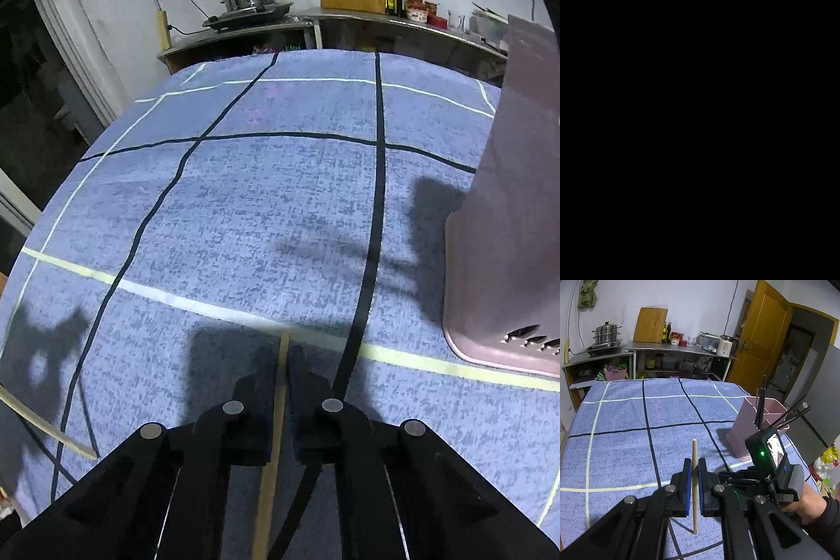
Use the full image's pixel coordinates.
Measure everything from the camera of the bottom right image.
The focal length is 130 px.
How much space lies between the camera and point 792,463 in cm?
35.9

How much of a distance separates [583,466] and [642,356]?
4.488 feet

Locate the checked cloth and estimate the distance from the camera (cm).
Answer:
(626,430), 30.7 cm

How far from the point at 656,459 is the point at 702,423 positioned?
0.176 meters

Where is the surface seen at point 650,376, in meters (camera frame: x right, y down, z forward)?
(-0.611, -0.553, 1.494)

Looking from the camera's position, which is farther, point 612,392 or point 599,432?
point 612,392

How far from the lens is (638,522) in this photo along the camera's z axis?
5.2 cm

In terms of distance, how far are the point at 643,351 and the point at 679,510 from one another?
152.0 centimetres

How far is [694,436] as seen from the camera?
0.353 metres

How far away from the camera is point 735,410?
0.512 m

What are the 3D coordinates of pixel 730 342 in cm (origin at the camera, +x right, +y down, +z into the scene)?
(32.7, -82.2, 119.8)

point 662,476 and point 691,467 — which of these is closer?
point 691,467

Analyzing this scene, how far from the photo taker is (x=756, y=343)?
4.576ft

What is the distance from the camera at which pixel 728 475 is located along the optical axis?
247 mm

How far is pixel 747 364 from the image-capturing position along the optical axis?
62.33 inches

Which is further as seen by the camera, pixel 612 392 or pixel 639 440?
pixel 612 392

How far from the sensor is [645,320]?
3.468ft

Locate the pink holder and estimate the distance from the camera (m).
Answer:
[741, 430], 0.322 m

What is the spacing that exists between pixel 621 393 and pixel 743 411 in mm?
415
